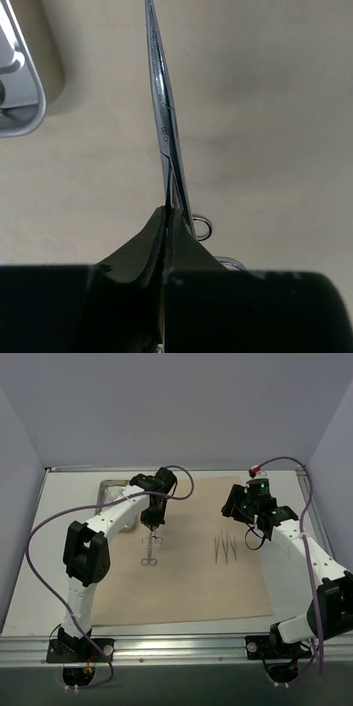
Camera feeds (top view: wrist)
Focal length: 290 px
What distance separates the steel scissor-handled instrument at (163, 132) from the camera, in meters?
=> 0.113 meters.
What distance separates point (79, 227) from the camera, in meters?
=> 0.279 meters.
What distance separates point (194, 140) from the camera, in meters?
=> 0.217 meters.
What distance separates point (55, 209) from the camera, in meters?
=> 0.270 meters.
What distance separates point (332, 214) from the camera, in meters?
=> 0.238 meters.
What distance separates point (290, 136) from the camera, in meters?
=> 0.207 meters.
